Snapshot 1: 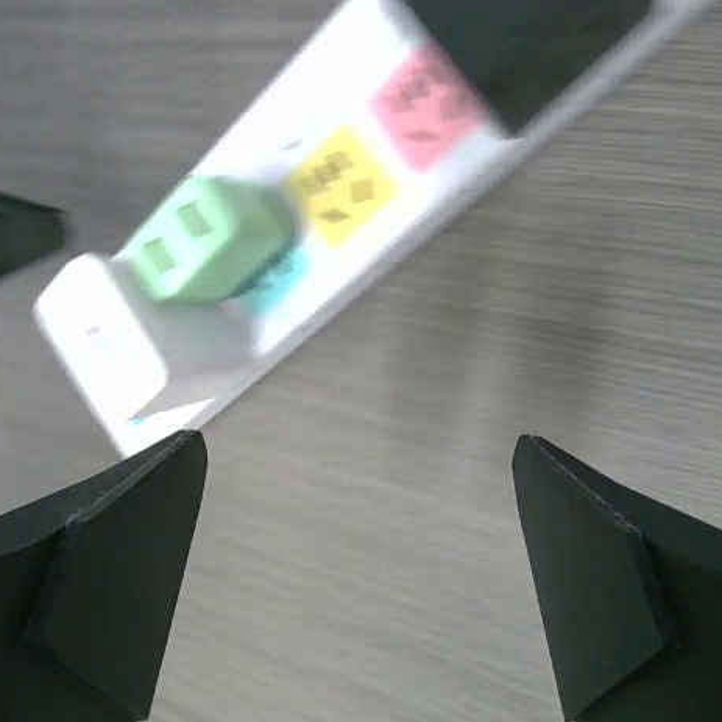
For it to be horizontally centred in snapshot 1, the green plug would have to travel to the right.
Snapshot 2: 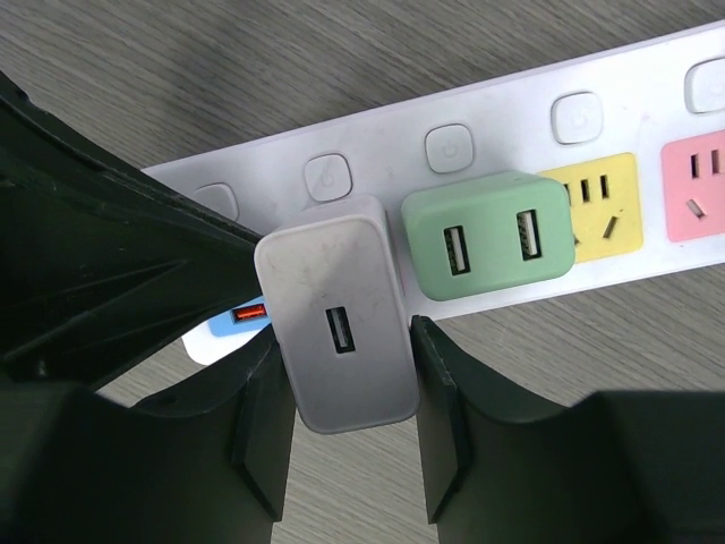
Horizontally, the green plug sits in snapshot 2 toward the right.
